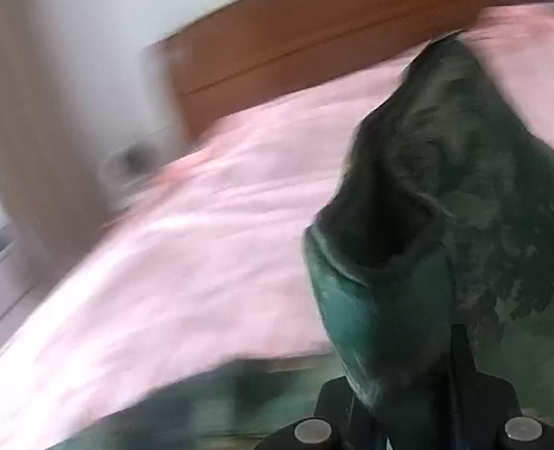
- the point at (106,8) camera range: 2.22m
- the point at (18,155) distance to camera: 2.35m
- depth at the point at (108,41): 2.30m
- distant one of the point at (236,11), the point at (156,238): The point at (236,11)
